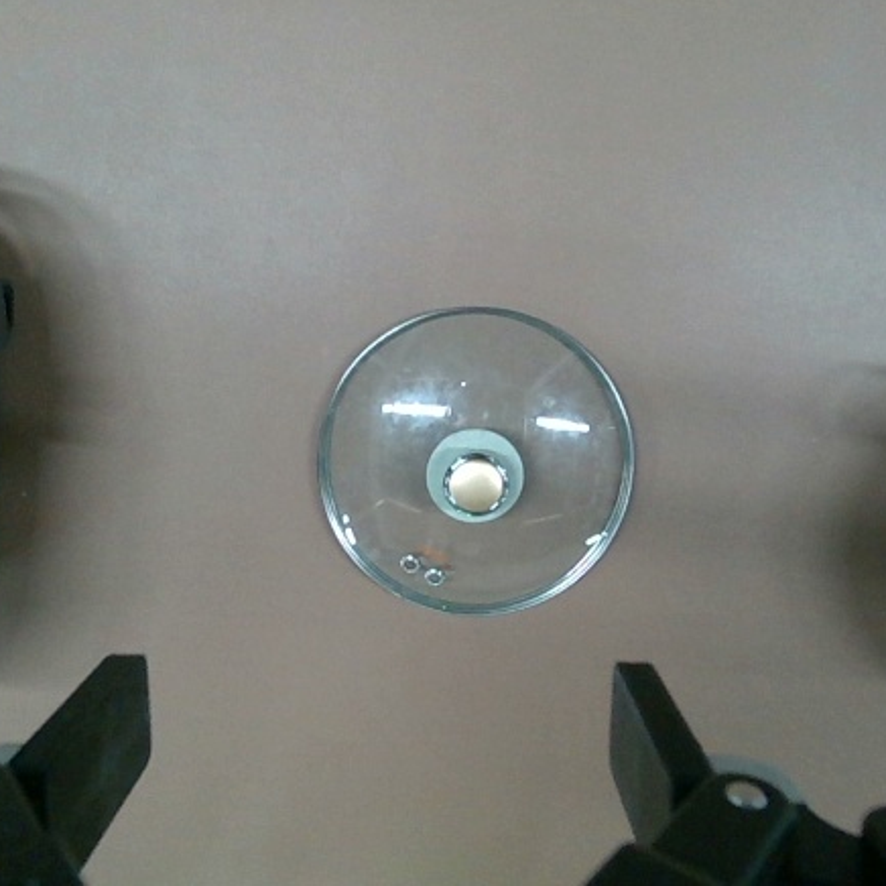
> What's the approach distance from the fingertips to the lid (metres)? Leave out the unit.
0.379
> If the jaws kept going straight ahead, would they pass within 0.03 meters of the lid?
Nope
